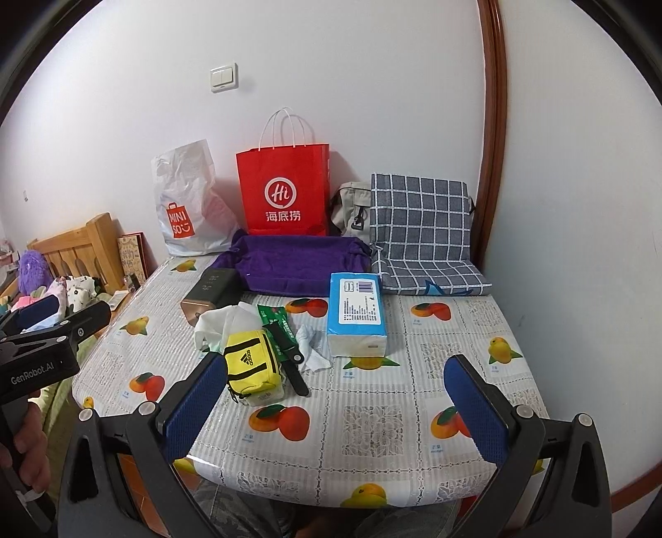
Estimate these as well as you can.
the yellow pouch at pixel 253,366 depth from viewpoint: 13 inches.
d(the yellow pouch at pixel 253,366, the crumpled white tissue at pixel 308,349): 4 inches.
how much farther the open purple fabric bin at pixel 295,267 is than the green packet at pixel 283,321: 6 inches.
